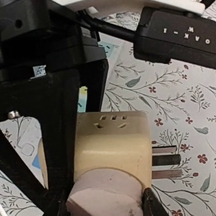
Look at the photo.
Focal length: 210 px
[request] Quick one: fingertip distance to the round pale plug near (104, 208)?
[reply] Looks like 1.3 centimetres.
